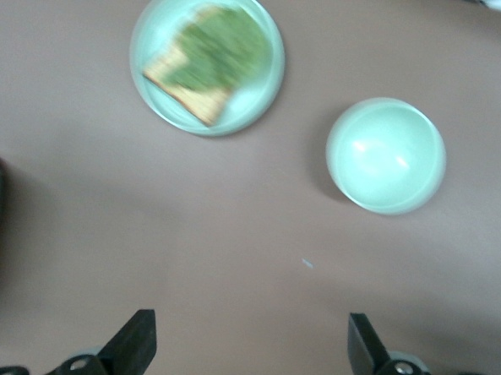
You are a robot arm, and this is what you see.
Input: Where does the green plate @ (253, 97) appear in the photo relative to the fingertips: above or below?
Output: above
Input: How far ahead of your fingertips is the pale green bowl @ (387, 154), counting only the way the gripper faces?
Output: 28.6 centimetres
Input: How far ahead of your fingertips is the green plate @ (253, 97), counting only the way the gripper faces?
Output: 30.4 centimetres
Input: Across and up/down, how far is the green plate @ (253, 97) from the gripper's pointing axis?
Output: left: 1.8 centimetres, up: 18.6 centimetres
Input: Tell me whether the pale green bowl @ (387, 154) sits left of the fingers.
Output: no
